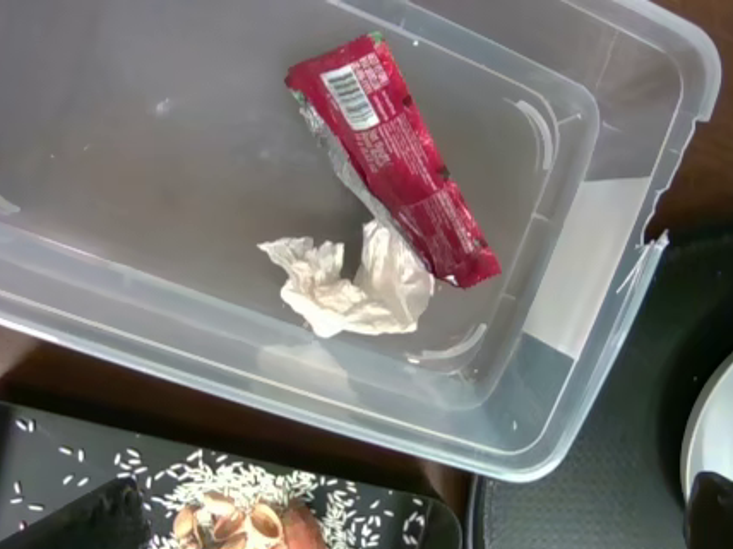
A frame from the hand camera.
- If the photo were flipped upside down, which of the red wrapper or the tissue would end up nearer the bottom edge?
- The red wrapper.
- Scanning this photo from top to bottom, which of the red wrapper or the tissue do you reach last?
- The tissue.
